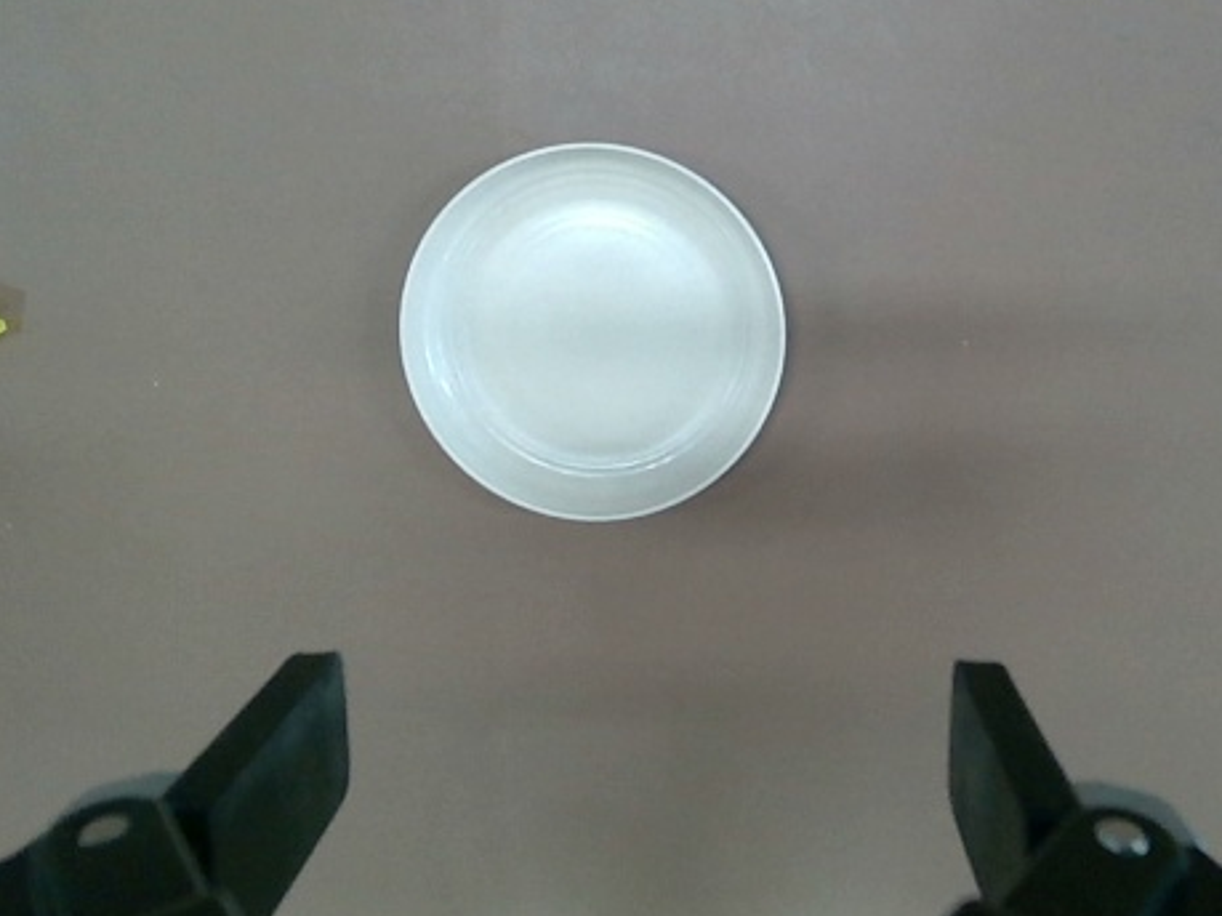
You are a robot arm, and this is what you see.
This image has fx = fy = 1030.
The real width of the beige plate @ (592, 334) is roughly 0.199 metres.
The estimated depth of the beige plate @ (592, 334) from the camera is 0.550 metres.
